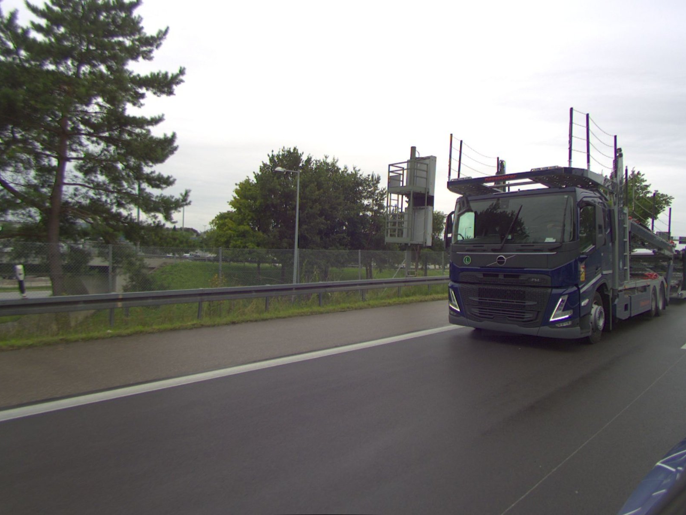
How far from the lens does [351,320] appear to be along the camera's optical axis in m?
10.2

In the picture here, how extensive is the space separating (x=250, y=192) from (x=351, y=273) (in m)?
22.0

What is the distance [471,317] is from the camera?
27.3 feet

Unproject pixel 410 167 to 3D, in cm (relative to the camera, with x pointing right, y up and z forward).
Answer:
(292, 372, 1839)

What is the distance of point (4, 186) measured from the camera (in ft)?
37.9

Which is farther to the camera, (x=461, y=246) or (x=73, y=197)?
(x=73, y=197)

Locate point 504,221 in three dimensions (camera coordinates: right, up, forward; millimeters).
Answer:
(3472, 745, 9275)

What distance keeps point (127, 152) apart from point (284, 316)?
264 inches

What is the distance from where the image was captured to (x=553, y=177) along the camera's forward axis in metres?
7.55

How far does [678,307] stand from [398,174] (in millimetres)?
10185

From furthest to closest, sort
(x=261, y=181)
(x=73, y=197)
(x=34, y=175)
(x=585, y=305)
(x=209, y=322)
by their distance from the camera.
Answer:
(x=261, y=181) → (x=73, y=197) → (x=34, y=175) → (x=209, y=322) → (x=585, y=305)

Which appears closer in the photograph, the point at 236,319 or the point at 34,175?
the point at 236,319

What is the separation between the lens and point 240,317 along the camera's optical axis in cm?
1025

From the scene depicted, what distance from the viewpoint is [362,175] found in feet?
158

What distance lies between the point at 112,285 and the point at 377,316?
6.43m

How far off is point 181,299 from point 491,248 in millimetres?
6720

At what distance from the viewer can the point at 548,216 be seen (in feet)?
30.7

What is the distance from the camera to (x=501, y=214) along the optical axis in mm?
9346

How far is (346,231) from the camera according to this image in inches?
1795

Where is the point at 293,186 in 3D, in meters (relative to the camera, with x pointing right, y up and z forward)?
(-4.21, 5.67, 35.42)

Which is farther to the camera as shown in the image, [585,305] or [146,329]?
[146,329]

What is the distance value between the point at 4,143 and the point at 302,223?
2743 cm

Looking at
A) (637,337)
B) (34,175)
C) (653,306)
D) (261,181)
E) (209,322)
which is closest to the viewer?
(637,337)
